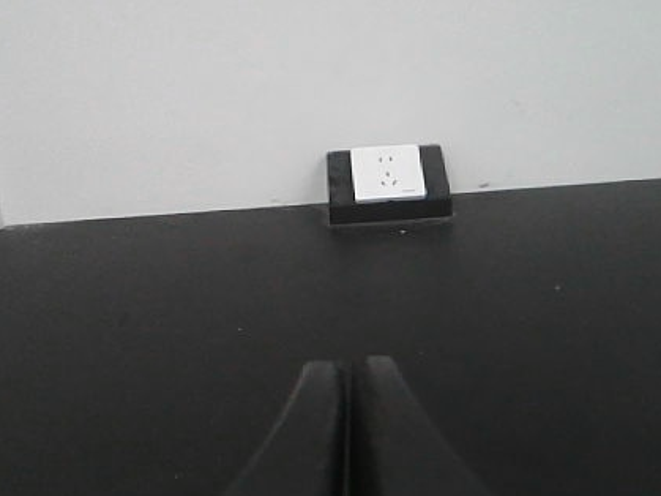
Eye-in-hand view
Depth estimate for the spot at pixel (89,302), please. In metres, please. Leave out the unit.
0.74

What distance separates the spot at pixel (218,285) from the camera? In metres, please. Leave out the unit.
0.76

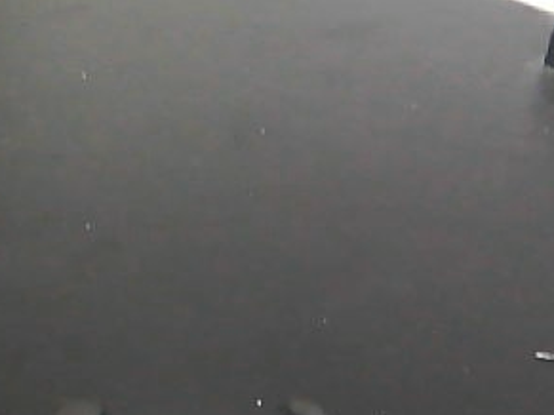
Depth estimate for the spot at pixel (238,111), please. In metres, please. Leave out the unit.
0.50

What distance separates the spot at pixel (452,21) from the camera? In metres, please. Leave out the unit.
0.66

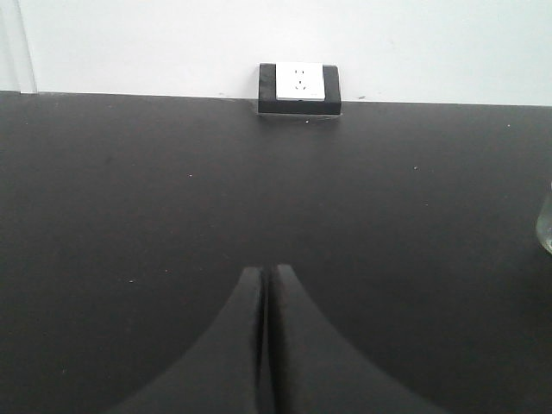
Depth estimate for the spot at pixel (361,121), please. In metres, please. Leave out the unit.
0.73

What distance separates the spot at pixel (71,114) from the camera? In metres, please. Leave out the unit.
0.68

